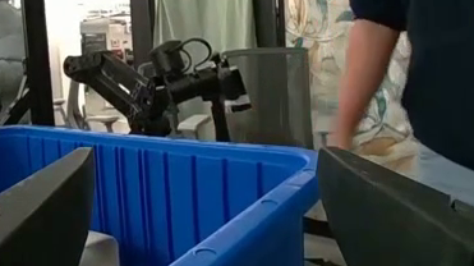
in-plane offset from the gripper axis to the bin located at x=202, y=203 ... right: 11 mm / down: 159 mm
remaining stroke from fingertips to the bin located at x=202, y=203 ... 216 mm
